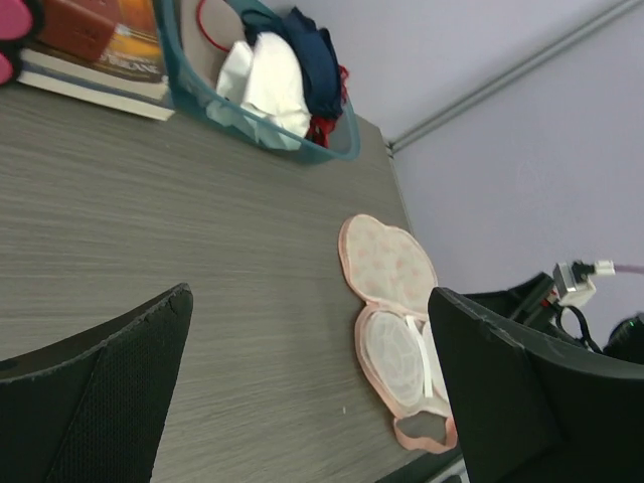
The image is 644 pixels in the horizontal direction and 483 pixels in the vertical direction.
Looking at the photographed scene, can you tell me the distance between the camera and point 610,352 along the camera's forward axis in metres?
0.373

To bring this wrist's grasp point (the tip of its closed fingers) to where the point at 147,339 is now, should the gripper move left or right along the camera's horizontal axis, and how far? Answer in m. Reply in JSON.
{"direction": "left", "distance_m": 0.045}

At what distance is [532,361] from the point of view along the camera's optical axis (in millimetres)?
80

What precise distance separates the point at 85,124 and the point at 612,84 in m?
0.888

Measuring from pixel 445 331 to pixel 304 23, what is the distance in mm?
597

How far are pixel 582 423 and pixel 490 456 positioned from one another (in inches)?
1.64

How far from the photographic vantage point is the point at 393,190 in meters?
0.899

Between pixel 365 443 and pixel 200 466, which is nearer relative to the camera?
pixel 200 466

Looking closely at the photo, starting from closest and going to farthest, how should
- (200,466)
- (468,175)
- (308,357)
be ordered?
(200,466) → (308,357) → (468,175)

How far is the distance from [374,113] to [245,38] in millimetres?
441

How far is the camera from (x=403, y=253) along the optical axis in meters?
0.803

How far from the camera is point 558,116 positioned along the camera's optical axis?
0.802m

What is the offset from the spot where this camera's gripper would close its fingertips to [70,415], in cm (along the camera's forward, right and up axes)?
(-7.5, -4.5, -1.4)

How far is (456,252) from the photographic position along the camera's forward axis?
2.992 feet

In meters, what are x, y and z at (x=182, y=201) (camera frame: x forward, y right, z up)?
(0.455, -0.162, 0.049)

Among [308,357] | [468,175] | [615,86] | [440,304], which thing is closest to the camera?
[440,304]

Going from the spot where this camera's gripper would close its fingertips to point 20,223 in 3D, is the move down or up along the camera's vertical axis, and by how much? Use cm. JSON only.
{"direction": "up", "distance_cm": 3.5}

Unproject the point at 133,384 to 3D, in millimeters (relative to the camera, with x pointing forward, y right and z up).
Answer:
(99, -48, -36)

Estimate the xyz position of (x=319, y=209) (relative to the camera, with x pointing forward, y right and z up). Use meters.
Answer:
(0.653, -0.006, 0.056)

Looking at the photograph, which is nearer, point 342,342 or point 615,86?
point 342,342

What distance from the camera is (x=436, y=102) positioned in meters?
0.936

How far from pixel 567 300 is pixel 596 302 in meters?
0.373

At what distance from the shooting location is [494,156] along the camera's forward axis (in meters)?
0.880

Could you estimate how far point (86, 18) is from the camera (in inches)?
13.32

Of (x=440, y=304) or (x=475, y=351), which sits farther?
(x=440, y=304)

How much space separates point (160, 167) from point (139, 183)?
0.037 metres

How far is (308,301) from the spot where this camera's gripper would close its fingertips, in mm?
407
